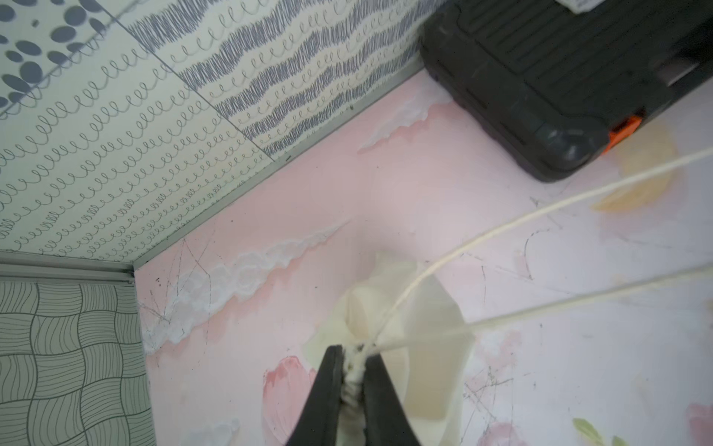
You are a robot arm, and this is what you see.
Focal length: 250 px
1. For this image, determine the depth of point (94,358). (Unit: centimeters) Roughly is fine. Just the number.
43
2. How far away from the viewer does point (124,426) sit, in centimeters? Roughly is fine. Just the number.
42
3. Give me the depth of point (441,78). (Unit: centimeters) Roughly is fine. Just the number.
38
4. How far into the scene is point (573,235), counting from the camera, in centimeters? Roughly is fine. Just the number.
31
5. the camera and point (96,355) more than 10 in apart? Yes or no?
Yes
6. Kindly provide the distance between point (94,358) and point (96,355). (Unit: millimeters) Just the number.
6
